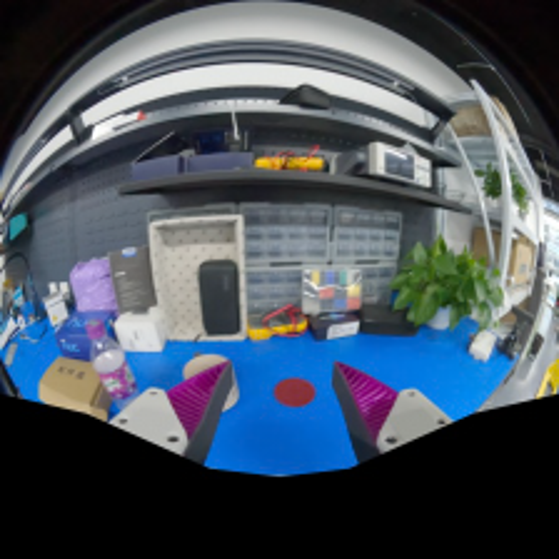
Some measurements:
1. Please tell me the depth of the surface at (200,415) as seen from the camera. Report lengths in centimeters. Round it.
Roughly 8 cm.
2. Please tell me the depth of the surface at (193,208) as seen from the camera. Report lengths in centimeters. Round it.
Roughly 57 cm.
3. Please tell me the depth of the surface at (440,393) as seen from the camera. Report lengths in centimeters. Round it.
Roughly 35 cm.
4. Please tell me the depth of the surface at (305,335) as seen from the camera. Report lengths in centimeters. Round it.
Roughly 64 cm.
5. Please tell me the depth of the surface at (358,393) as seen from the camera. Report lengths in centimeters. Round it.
Roughly 11 cm.
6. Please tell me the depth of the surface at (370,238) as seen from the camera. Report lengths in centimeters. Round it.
Roughly 68 cm.
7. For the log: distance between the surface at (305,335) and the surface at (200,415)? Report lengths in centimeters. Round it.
Roughly 58 cm.
